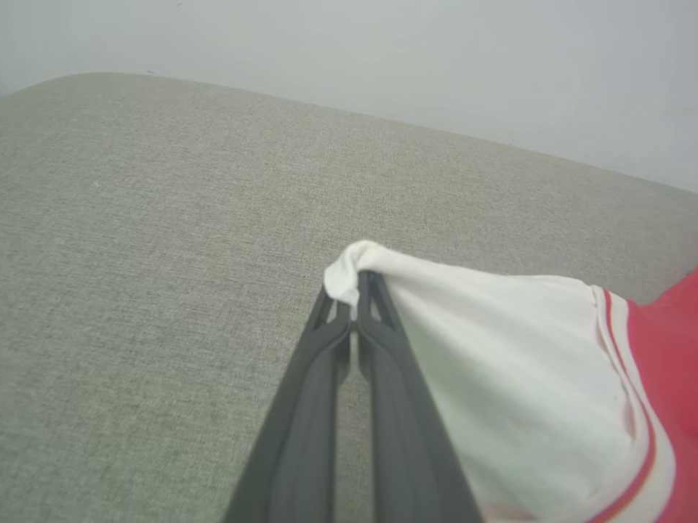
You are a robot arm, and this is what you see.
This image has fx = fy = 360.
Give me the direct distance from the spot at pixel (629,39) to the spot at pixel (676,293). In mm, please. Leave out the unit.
481
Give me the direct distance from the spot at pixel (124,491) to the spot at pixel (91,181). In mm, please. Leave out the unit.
197
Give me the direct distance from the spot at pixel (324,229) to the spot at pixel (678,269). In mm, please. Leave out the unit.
288
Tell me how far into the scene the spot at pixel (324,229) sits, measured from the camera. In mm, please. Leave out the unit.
236
